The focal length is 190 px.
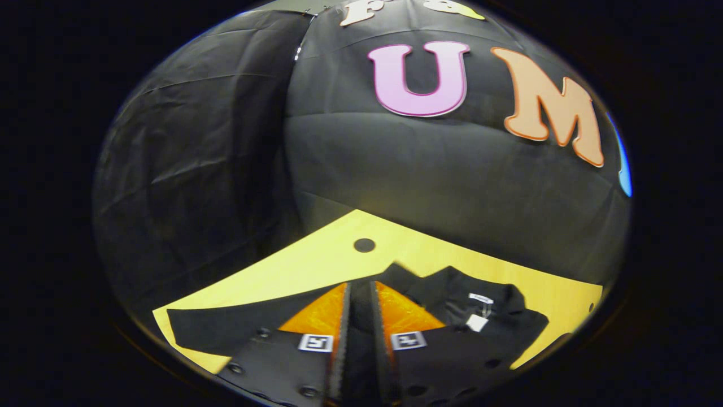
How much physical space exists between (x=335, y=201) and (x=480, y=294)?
0.57m

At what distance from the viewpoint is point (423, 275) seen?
321mm

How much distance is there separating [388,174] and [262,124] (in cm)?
54.6

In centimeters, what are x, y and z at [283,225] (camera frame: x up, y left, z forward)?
(-2.3, 35.2, 86.0)

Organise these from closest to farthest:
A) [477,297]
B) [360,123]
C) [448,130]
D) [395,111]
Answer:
1. [477,297]
2. [448,130]
3. [395,111]
4. [360,123]

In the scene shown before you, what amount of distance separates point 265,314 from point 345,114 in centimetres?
61.1

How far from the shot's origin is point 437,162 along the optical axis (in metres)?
0.41

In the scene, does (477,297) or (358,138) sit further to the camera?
(358,138)

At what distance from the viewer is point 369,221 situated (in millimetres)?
504

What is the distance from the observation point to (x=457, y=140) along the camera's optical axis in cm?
35.1

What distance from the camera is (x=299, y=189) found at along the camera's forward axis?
0.79 m

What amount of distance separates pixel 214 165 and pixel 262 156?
8.32 inches

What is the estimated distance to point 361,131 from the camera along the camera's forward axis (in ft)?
1.61

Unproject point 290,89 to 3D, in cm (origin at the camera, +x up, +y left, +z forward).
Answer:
(63.8, 27.7, 56.5)

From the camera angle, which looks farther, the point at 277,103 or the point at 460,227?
the point at 277,103

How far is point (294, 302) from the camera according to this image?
9.81 inches

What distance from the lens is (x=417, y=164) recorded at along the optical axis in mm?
445

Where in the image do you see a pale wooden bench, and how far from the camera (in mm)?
(316, 266), 337 mm
